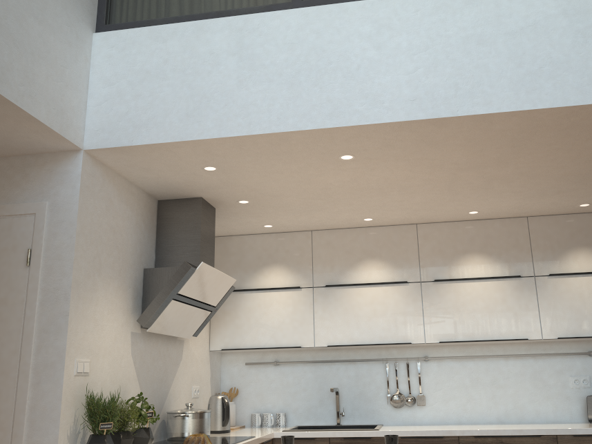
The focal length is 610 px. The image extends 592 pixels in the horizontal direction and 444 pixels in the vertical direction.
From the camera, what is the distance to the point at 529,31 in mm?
2938

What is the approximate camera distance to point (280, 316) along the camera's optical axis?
4.96 m

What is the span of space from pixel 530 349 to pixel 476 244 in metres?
0.94

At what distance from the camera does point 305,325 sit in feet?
16.1

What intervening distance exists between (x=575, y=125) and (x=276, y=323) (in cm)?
279

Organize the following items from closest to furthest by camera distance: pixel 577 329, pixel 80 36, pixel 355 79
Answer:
pixel 355 79, pixel 80 36, pixel 577 329

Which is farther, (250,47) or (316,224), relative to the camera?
(316,224)

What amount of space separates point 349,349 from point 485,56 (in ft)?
9.48

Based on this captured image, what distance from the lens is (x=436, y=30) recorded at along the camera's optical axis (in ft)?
9.96

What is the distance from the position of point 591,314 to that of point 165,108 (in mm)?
3398

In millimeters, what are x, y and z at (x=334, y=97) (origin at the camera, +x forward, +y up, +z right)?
(3057, 628, 195)

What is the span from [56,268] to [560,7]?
281cm

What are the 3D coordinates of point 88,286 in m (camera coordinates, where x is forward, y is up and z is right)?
(3.24, -0.33, -1.08)

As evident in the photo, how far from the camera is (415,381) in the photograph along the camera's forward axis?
4934 millimetres

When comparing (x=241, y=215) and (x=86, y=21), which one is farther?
(x=241, y=215)

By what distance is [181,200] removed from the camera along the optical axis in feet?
13.6

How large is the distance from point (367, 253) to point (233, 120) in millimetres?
2161

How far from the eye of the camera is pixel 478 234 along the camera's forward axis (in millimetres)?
4804

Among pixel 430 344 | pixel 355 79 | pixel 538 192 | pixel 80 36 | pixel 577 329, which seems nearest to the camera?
pixel 355 79

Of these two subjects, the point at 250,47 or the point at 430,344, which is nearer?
the point at 250,47

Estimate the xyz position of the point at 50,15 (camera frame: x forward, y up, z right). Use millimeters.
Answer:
(3038, 1021, -1211)

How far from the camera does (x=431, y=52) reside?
119 inches

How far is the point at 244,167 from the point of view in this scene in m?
3.57
